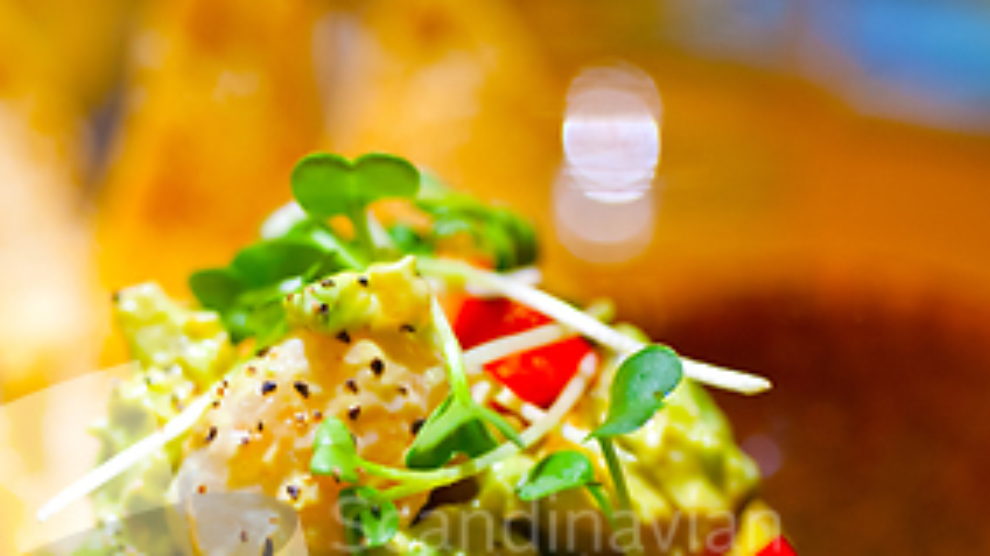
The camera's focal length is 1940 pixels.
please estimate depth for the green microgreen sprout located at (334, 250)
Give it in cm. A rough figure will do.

About 22 centimetres from the camera.

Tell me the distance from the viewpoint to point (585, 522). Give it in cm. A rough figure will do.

Maybe 20 centimetres.

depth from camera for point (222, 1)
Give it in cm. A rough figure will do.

Estimated at 32 centimetres.

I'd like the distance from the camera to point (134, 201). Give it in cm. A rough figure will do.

32 centimetres.

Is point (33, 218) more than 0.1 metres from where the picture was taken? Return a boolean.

True

